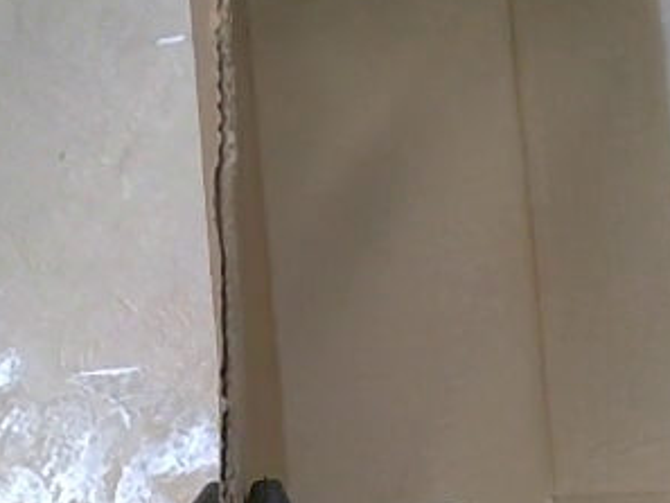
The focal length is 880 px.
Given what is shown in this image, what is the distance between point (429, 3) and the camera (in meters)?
0.305

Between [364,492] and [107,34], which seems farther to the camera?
[107,34]

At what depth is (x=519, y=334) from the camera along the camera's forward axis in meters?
0.294

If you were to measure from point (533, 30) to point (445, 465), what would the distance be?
14.7 cm

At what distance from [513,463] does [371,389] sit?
0.175 ft

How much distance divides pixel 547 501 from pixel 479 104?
134 mm

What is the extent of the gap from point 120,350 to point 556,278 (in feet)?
0.484

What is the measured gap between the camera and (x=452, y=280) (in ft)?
0.968

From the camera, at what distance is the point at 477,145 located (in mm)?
301

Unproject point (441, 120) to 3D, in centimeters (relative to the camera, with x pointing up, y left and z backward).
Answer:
(4.3, -3.5, -30.1)

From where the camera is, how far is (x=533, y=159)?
0.984 feet

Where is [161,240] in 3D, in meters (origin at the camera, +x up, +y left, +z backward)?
(0.003, 0.059, -0.297)

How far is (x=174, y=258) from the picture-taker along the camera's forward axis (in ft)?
0.974

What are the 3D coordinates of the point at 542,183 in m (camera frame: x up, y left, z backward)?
(0.022, -0.068, -0.299)

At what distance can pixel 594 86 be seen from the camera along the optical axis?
30.3cm

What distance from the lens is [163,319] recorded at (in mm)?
294

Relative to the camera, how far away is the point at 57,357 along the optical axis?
0.291 meters

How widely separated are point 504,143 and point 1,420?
0.634 ft

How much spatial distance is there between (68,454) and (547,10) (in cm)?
21.8
